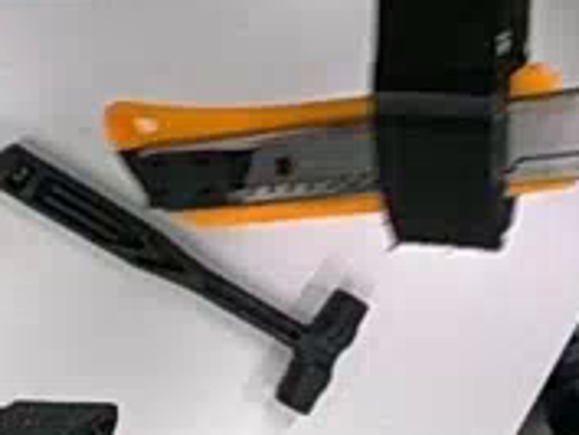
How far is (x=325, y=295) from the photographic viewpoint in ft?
1.352

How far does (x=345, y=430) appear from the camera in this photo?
43.4 cm

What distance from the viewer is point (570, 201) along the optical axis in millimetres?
495

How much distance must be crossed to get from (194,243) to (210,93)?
0.077 metres

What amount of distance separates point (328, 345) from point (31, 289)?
15.3 centimetres

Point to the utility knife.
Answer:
(256,116)

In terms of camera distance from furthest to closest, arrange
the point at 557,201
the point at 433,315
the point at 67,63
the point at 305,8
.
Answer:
the point at 557,201 → the point at 433,315 → the point at 305,8 → the point at 67,63

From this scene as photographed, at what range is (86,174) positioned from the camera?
13.47 inches

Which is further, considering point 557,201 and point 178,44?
point 557,201

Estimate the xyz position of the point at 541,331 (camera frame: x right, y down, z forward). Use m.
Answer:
(0.183, 0.083, 0.500)

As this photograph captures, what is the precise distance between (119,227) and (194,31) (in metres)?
0.102

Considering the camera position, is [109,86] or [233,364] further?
[233,364]

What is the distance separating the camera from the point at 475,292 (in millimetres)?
465

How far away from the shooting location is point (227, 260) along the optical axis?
380mm

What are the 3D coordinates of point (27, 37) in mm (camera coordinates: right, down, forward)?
(-112, -79, 321)

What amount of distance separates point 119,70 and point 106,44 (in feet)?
0.043

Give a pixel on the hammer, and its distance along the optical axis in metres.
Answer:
[165,256], 0.347 metres

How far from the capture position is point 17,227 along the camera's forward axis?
333 mm

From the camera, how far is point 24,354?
34.3 centimetres
